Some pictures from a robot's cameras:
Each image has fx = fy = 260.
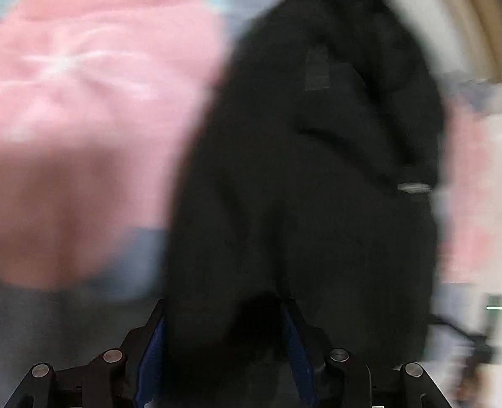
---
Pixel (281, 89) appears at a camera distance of 175 millimeters.
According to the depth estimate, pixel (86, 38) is 122 millimeters from the camera.
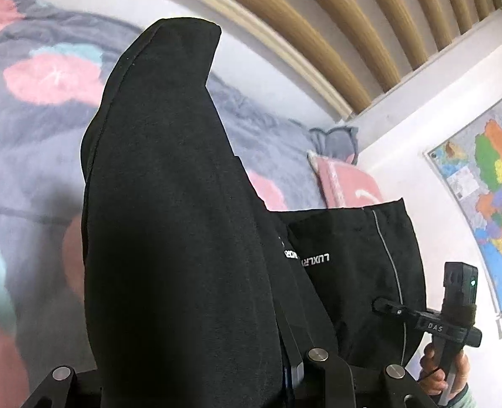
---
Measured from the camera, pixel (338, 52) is 817 millimeters away.
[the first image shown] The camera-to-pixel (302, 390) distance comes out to 70 millimeters.
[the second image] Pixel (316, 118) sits 1078 millimeters from the camera.
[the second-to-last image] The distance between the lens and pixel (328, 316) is 149 millimeters.
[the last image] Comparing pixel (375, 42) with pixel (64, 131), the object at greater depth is pixel (375, 42).
